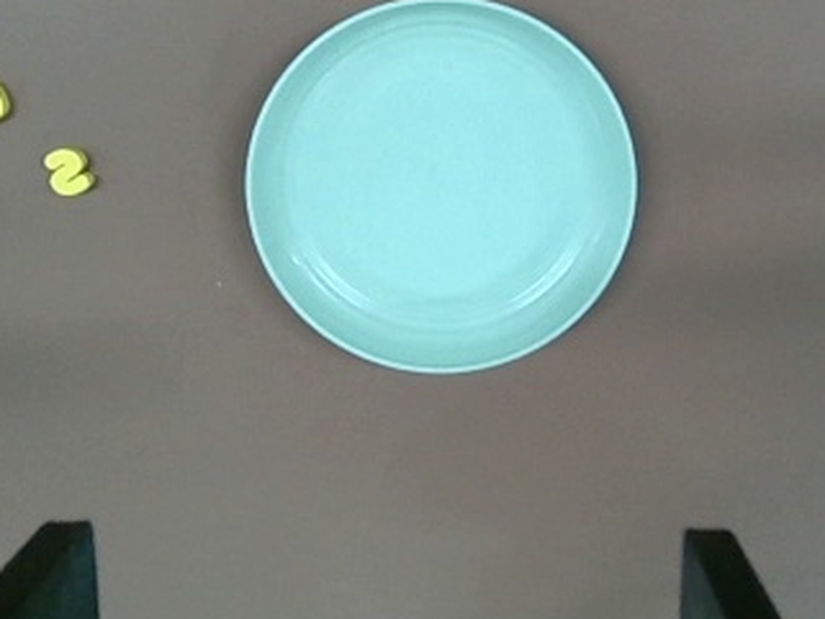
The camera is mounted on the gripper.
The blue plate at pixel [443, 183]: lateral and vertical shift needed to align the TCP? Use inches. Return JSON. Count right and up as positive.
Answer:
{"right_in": 0.1, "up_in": 0.8}
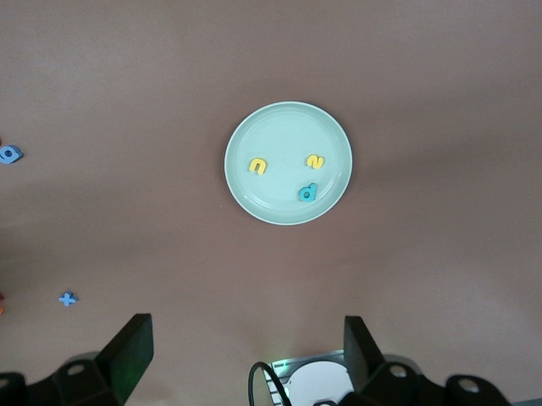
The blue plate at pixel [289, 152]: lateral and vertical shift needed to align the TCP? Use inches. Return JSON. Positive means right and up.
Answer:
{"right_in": 1.6, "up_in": 3.9}
